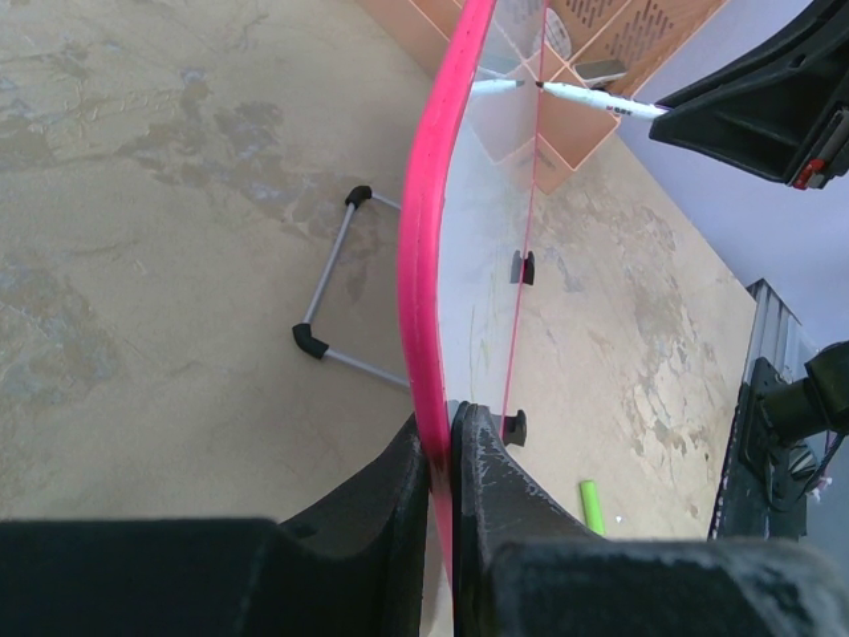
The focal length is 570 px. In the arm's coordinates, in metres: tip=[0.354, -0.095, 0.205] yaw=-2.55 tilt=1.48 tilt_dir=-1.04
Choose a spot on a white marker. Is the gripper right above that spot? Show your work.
White marker: at (652, 113)
Going straight down, the gripper lands at: (244, 566)
Offset right in the picture: about 0.121 m
Offset up in the picture: about 0.226 m
Picture right, in the arm's axes = (cos(yaw), sin(yaw)) = (cos(-2.55), sin(-2.55)) = (-0.830, -0.558)
Picture up, in the arm's axes = (-sin(yaw), cos(yaw)) = (0.558, -0.830)
Move = offset right * picture right + offset up * picture up = 0.121 * (-0.830, -0.558) + 0.226 * (0.558, -0.830) = (0.026, -0.255) m
Target = tip + move = (0.354, -0.095) + (0.026, -0.255) = (0.380, -0.350) m
Distance to move = sqrt(0.026^2 + (-0.255)^2) = 0.256 m
Lined up (within 0.02 m)? 0.256 >= 0.02, so no
